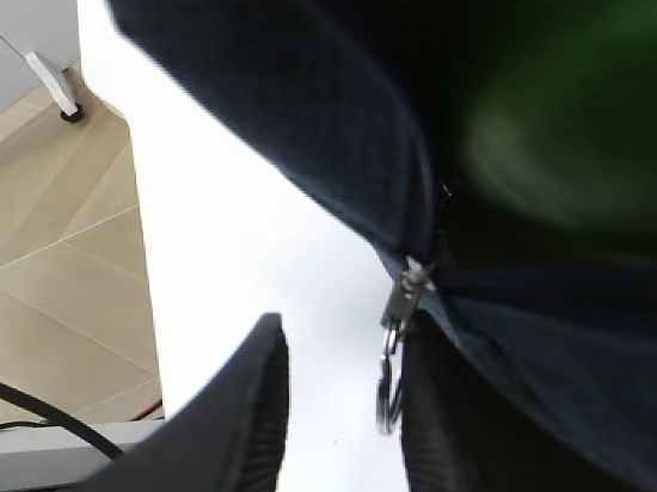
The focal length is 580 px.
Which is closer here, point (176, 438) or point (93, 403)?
point (176, 438)

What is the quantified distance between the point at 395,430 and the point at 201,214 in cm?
13.3

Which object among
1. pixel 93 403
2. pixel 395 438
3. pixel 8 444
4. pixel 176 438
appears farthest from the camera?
pixel 93 403

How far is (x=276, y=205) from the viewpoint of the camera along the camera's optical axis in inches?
10.10

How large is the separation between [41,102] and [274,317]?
1591 millimetres

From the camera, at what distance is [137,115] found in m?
0.316

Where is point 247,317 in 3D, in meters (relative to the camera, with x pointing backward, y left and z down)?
(-0.235, 0.032, 0.028)

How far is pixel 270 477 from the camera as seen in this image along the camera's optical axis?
0.337 feet

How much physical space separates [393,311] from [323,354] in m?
0.106

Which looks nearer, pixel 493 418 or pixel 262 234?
pixel 493 418

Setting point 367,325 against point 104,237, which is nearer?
point 367,325

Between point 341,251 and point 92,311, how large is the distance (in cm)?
106.0

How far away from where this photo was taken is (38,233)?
1293mm

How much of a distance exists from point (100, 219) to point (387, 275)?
1150 mm

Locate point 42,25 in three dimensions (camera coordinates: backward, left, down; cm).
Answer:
(-133.6, 64.2, -49.6)

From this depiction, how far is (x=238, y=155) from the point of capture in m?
0.278

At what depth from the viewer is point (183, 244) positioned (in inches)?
10.42

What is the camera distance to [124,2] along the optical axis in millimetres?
66

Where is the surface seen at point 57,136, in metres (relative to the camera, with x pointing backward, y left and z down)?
(-1.428, 0.647, -0.262)

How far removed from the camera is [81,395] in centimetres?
110.5

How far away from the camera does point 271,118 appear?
7.7 cm

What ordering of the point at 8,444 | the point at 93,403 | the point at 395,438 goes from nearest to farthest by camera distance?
the point at 395,438 < the point at 8,444 < the point at 93,403

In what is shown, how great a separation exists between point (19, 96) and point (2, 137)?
0.127m
